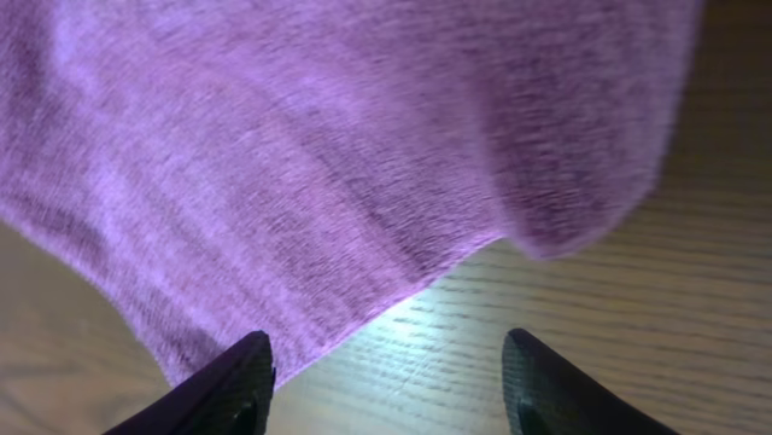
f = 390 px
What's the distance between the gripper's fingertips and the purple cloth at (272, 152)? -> roughly 0.084 meters
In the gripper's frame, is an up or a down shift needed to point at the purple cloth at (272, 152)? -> up
